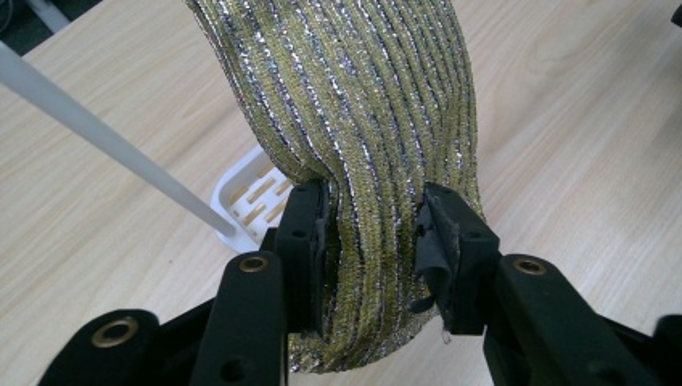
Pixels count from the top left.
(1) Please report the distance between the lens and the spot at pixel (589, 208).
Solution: Looks like 20.8 cm.
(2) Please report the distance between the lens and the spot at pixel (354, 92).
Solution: Looks like 8.9 cm.
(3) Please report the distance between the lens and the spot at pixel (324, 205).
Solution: Looks like 9.3 cm.
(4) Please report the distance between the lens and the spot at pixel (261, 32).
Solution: Looks like 8.5 cm.
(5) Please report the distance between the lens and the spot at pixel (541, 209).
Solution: Looks like 21.0 cm.
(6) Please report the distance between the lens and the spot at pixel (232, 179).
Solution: Looks like 21.2 cm.
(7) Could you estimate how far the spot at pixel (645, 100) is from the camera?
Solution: About 23.6 cm from the camera.
